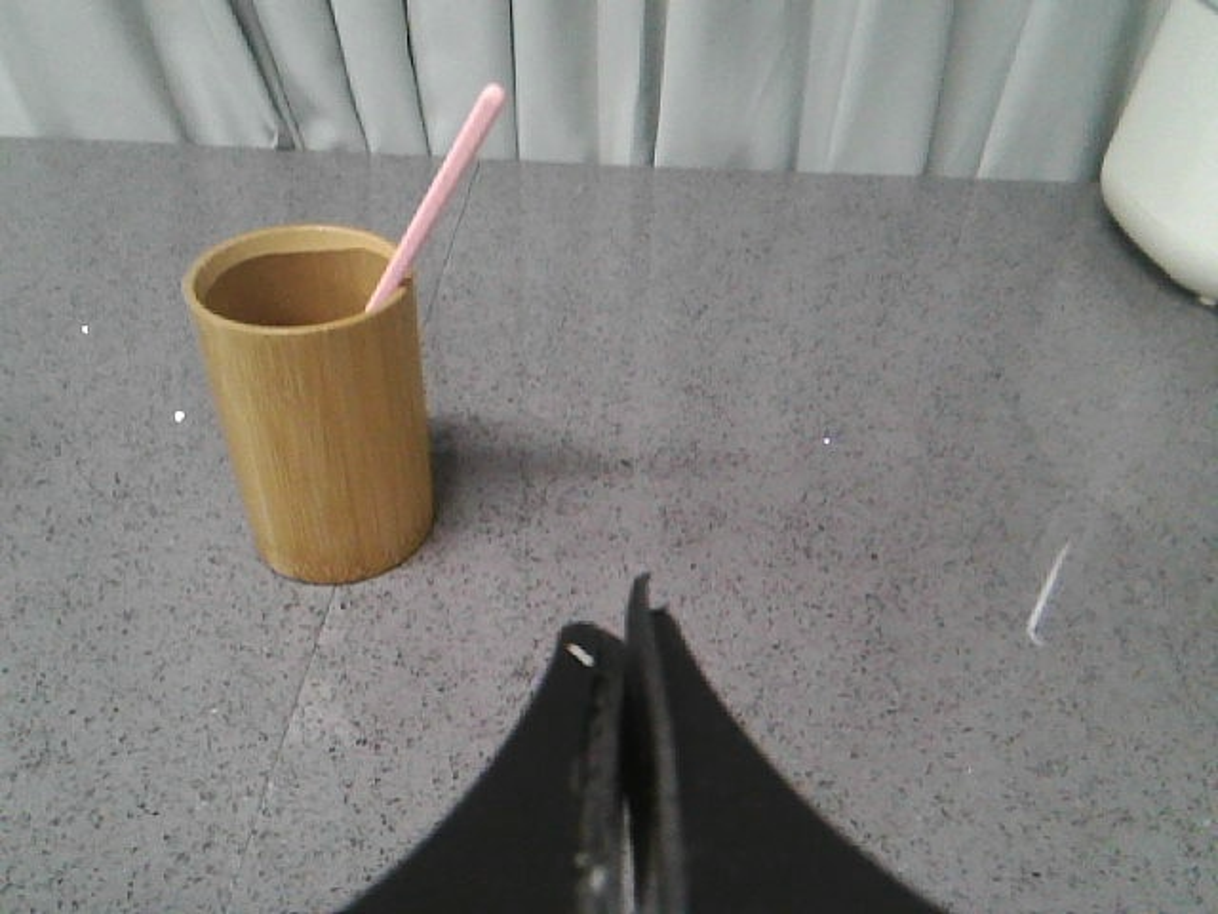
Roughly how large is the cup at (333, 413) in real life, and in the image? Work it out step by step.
Real size: about 14.9 cm
Endpoints: (281, 227), (378, 571)
Size in pixels = sqrt((378 - 281)^2 + (571 - 227)^2) = 357 px
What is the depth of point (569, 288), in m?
0.60
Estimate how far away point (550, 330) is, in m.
0.57
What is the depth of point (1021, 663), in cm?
38.5
